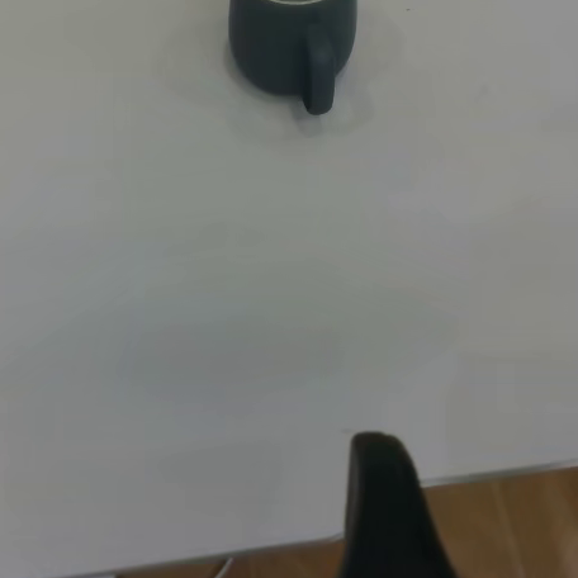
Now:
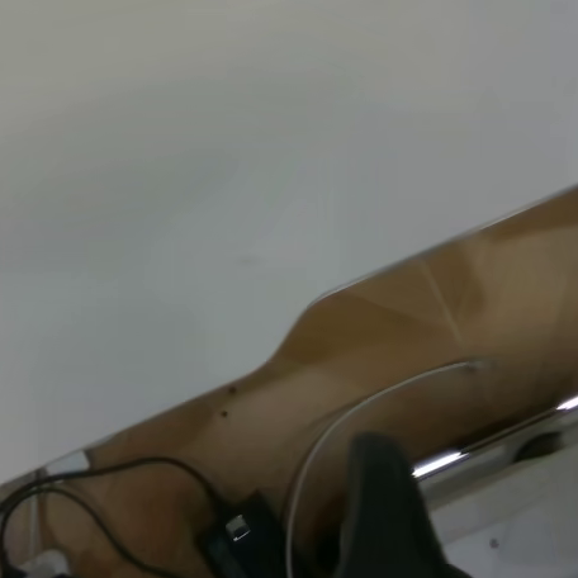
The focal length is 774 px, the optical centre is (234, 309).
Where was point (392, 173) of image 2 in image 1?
[503, 386]
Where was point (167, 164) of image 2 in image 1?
[298, 328]
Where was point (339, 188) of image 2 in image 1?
[450, 386]
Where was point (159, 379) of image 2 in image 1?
[240, 516]
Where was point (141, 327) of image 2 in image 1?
[237, 463]
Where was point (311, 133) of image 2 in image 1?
[433, 333]
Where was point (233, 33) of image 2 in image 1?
[382, 238]
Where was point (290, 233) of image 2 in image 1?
[396, 415]
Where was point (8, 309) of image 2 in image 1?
[125, 415]
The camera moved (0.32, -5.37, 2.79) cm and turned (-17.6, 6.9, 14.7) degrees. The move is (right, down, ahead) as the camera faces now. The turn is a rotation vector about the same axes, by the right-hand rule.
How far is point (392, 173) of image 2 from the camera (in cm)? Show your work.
In image 1: (503, 386)
Lens distortion: small
With the camera's turn undone = (503, 386) rotated by (17.6, -6.9, -14.7) degrees = (389, 90)
Parallax in y = 90 - 173 = -83 px
Pixels from centre = 90 - 309 = -219 px
Depth = (focal length · move down - pixels from centre · move ahead) / parallax = (774 · (-5.37) - (-219) · 2.79) / (-83) = (-4156.38 - (-611.01)) / (-83) = -3545.37 / (-83) = 42.7 cm
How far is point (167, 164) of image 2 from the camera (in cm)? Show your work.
In image 1: (298, 328)
Lens distortion: small
With the camera's turn undone = (298, 328) rotated by (17.6, -6.9, -14.7) degrees = (177, 81)
Parallax in y = 81 - 164 = -83 px
Pixels from centre = 81 - 309 = -228 px
Depth = (focal length · move down - pixels from centre · move ahead) / parallax = (774 · (-5.37) - (-228) · 2.79) / (-83) = (-4156.38 - (-636.12)) / (-83) = -3520.26 / (-83) = 42.4 cm
